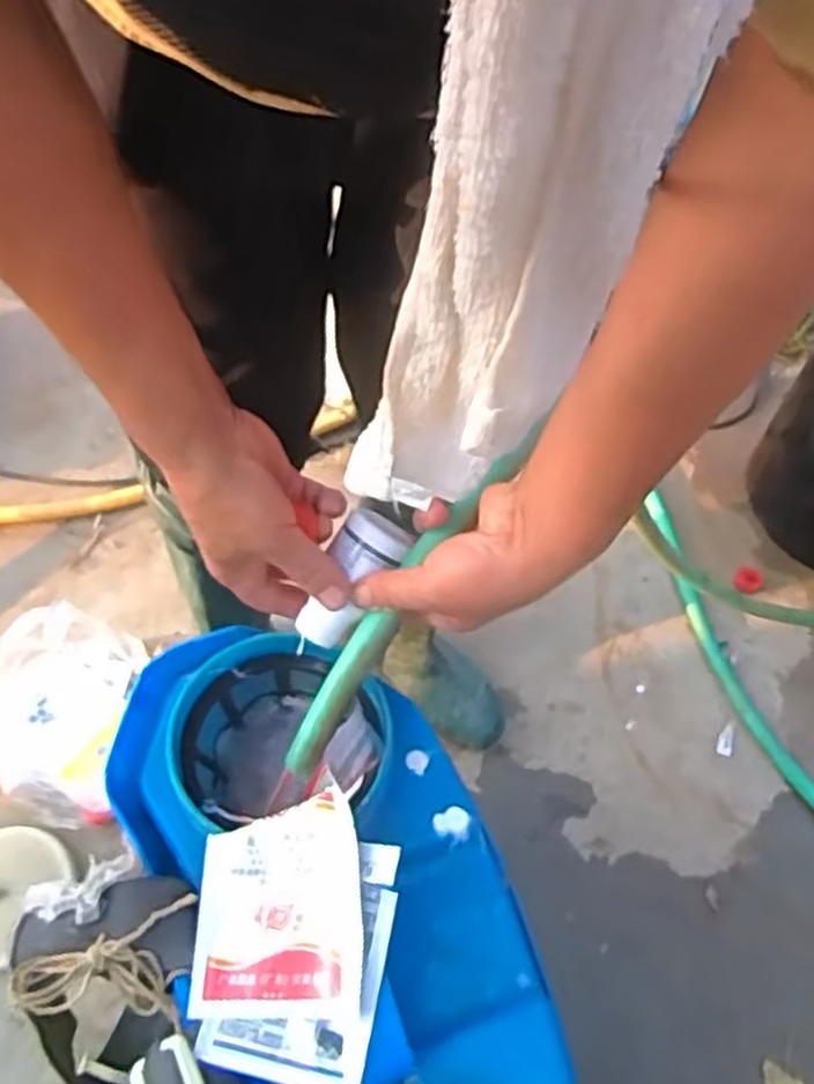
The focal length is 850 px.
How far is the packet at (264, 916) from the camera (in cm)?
42.3
